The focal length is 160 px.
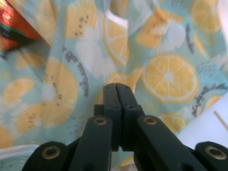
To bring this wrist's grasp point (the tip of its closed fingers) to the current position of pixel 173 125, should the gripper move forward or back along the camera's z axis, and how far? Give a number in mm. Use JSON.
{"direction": "forward", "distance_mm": 22}

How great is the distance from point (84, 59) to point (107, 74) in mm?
23

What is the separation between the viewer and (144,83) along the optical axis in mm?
146

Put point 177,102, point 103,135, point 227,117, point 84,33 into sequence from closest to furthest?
point 103,135, point 84,33, point 177,102, point 227,117

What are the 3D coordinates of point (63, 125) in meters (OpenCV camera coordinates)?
(-0.041, 0.033, 0.123)

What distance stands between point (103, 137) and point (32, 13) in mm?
137

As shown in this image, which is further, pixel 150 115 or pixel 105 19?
pixel 105 19

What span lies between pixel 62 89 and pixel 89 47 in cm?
3.9

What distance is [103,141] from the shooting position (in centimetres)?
5.8

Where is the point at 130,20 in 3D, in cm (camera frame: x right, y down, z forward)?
(1.6, -6.5, 15.6)

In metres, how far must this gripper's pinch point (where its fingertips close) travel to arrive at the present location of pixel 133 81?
0.038

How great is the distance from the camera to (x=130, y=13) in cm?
15.5

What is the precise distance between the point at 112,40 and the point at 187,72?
0.077m

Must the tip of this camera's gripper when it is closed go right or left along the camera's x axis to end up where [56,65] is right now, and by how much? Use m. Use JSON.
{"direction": "left", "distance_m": 0.044}

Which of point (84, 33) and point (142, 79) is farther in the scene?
point (142, 79)

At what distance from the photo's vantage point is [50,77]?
0.123m

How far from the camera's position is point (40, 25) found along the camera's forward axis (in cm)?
13.9

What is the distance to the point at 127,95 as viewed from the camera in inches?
3.57

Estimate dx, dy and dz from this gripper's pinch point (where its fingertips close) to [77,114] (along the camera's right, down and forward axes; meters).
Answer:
(-0.028, 0.017, 0.009)

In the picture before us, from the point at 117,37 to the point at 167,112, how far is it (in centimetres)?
7.8

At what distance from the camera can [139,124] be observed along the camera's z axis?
0.069 m

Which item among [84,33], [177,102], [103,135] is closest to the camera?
[103,135]

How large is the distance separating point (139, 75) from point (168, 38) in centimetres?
5.4

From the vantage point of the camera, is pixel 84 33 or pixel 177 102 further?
pixel 177 102

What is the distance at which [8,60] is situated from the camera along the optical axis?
15.3 centimetres

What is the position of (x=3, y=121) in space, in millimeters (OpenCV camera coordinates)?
(-105, 34, 138)

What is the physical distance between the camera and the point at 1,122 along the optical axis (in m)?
0.137
